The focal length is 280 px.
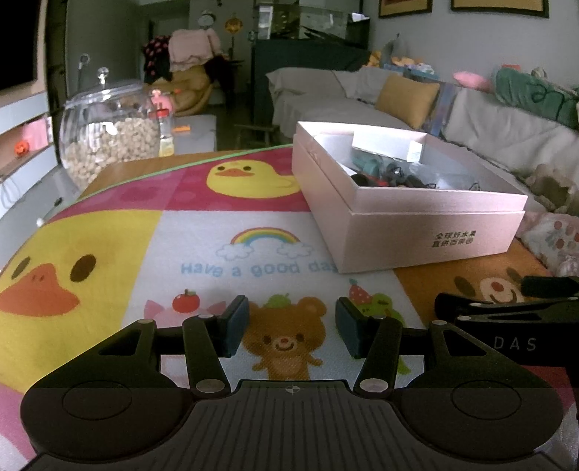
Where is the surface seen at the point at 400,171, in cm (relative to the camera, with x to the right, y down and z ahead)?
(12.6, -7.3, 29.3)

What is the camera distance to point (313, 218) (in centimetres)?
26.1

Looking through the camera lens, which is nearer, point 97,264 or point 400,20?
point 97,264

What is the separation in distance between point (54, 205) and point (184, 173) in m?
0.481

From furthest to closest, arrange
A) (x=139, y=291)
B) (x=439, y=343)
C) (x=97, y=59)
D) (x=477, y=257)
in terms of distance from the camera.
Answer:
(x=97, y=59)
(x=477, y=257)
(x=139, y=291)
(x=439, y=343)

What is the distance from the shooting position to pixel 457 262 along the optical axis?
0.710 ft

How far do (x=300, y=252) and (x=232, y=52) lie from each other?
171.72 inches

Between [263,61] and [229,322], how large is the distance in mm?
2231

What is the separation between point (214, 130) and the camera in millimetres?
1040

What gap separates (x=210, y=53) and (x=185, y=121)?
1376 mm

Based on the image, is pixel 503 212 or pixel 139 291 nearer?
pixel 139 291

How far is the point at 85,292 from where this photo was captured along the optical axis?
0.160 meters

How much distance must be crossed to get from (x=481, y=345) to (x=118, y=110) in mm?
719

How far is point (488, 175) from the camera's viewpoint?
246 millimetres

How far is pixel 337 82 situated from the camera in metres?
1.839

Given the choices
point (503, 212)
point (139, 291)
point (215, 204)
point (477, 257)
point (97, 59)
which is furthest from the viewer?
point (97, 59)

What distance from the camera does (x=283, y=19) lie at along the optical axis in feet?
6.108

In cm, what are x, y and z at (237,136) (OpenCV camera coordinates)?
(-41.0, -77.5, 206.0)

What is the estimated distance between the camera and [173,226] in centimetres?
23.6

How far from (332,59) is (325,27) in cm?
45.0

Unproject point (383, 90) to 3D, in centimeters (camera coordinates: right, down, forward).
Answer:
(53.1, -82.4, 136.3)

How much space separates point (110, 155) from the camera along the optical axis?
50.4 centimetres

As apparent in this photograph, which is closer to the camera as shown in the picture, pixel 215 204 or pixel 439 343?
pixel 439 343
